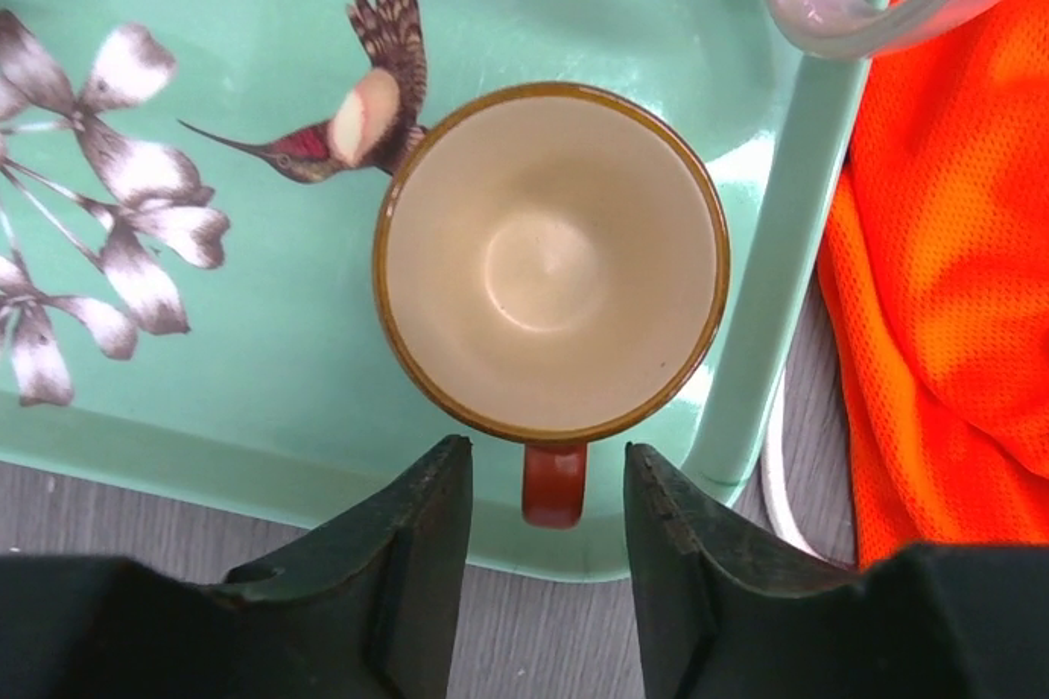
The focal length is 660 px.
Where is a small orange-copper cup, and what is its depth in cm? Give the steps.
Location: (554, 249)
Edges: (440, 406), (661, 122)
Apparent size = √((661 − 440)² + (406 − 122)²) = 360 px
Real size ≈ 6.3 cm
Depth = focal length × real size ÷ apparent size = 660 × 6.3 ÷ 360 = 11.6 cm
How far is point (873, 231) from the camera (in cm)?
16.0
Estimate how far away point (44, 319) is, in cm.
16.8
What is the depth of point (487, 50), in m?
0.16
